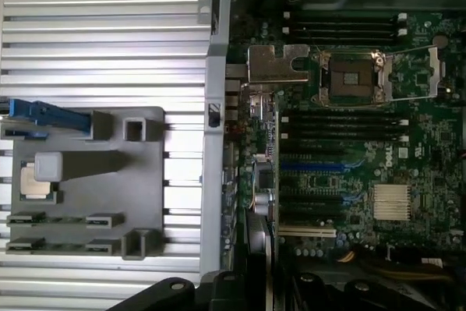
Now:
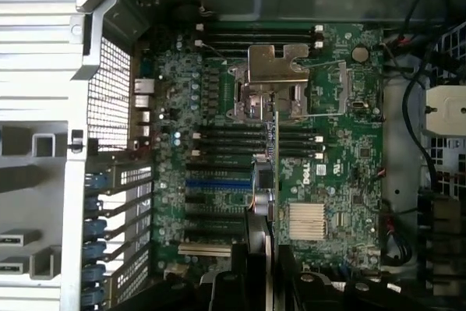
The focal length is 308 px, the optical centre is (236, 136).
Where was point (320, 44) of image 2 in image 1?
[405, 31]
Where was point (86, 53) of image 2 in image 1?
[213, 32]
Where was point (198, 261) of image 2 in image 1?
[285, 242]
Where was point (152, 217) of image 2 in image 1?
[238, 200]
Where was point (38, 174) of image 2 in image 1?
[121, 159]
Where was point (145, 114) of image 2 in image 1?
[234, 99]
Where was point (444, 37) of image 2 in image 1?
out of view
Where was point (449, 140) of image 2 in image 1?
out of view
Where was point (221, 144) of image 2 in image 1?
[306, 128]
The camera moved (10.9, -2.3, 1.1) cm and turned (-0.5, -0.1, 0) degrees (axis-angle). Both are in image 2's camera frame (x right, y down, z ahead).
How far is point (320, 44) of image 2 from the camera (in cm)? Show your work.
Same point in image 1: (405, 31)
Lens distortion: small
Without the rotation = (405, 31) rotated by (0.5, 0.1, 0) degrees = (406, 28)
Disparity in x = 406 - 320 = 86 px
Pixels from centre = 406 - 236 = 170 px
Depth = (focal length * move right - pixels from centre * move ahead) / disparity = (308 * 10.9 - 170 * 1.1) / 86 = (3357.2 - 187) / 86 = 3170.2 / 86 = 36.9 cm
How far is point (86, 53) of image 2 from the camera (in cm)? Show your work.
Same point in image 1: (213, 32)
Lens distortion: small
Without the rotation = (213, 32) rotated by (0.5, 0.1, 0) degrees = (213, 29)
Disparity in x = 213 - 86 = 127 px
Pixels from centre = 213 - 236 = -23 px
Depth = (focal length * move right - pixels from centre * move ahead) / disparity = (308 * 10.9 - (-23) * 1.1) / 127 = (3357.2 - (-25.3)) / 127 = 3382.5 / 127 = 26.6 cm
